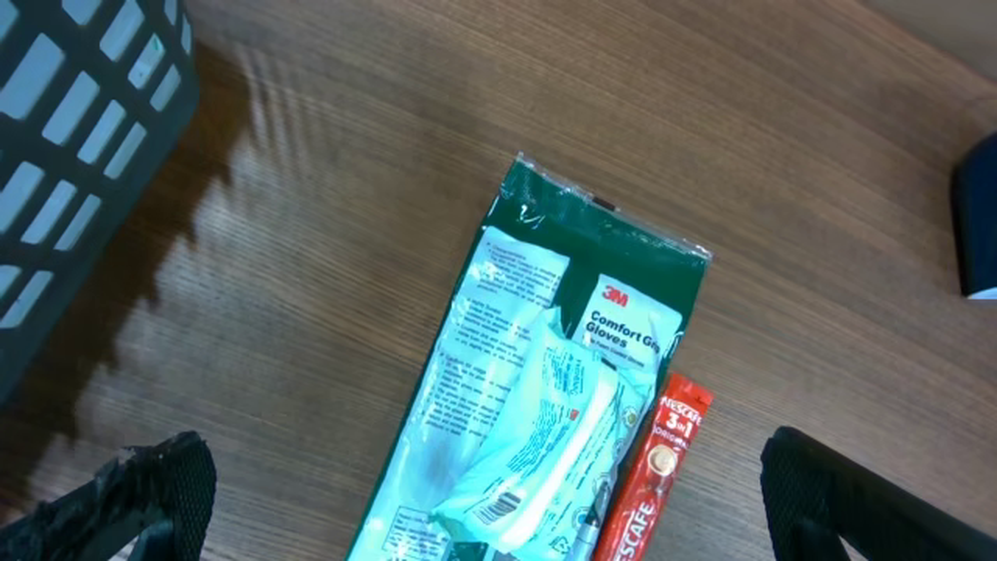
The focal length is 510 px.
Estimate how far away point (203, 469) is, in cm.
8.4
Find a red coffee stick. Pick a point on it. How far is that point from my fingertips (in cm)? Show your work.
Where the fingertips would meet: at (494, 460), depth: about 9.5 cm
Red coffee stick: at (683, 404), depth: about 30.3 cm
Forward = object depth - fingertip depth = 30.3 - 9.5 = 20.8 cm
Right of the fingertips: about 11.1 cm
Down from the fingertips: about 4.0 cm
Straight-line distance = sqrt(forward^2 + right^2 + down^2) = sqrt(20.8^2 + 11.1^2 + 4.0^2) = 23.9 cm
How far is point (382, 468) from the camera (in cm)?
27.6
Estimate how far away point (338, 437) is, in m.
0.27
